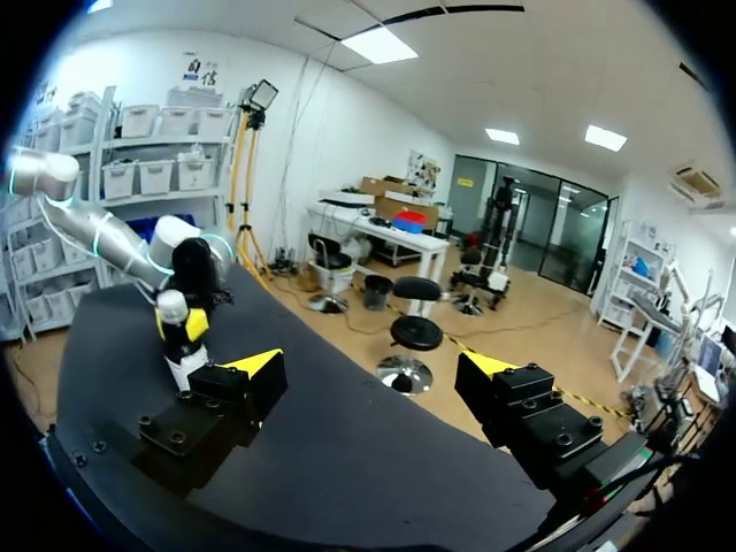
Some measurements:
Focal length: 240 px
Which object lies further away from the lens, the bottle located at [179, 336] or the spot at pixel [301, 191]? spot at pixel [301, 191]
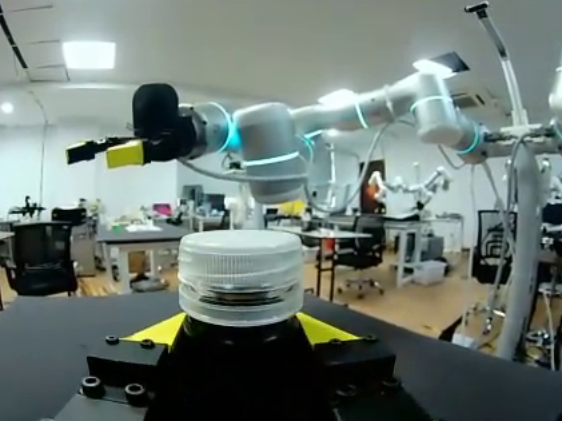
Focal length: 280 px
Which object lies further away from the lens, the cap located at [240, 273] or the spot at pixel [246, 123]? spot at pixel [246, 123]
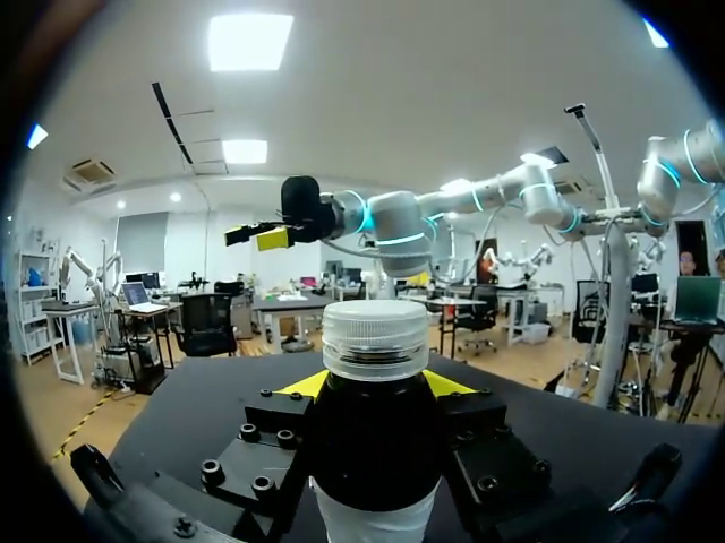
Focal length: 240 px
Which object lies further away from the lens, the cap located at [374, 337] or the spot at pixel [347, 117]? spot at pixel [347, 117]
